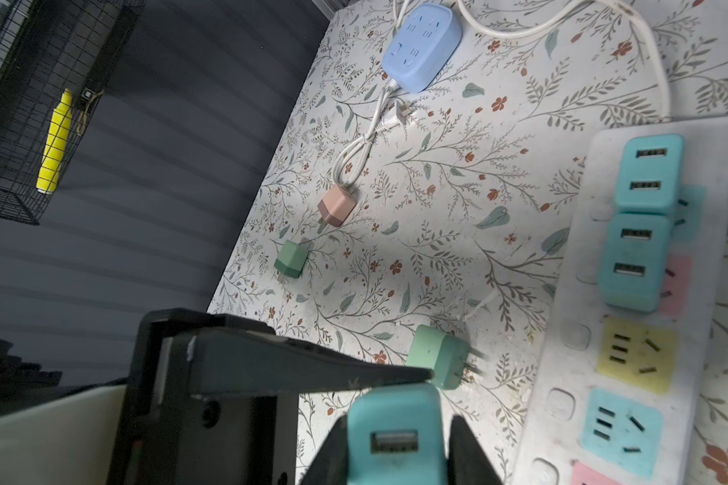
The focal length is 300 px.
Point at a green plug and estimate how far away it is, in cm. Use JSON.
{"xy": [436, 356], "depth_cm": 25.7}
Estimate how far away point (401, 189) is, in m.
0.379
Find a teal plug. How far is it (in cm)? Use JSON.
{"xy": [394, 462], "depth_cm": 7.5}
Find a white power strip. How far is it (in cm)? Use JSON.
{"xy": [702, 324], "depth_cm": 16.2}
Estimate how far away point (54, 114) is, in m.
0.364
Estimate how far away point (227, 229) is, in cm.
66.8
